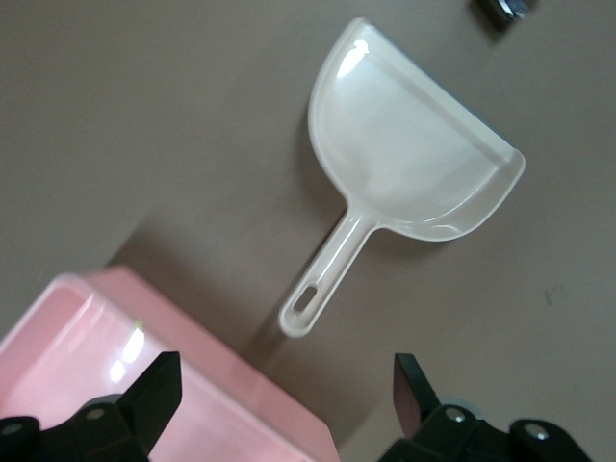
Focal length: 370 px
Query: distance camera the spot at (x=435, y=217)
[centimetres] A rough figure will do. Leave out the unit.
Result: 41
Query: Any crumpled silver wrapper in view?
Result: Nope
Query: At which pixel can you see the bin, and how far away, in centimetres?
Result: (x=76, y=327), 39 centimeters
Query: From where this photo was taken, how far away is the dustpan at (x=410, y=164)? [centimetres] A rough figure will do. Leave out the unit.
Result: 41
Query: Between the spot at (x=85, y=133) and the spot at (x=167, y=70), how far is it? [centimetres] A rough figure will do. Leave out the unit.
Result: 11
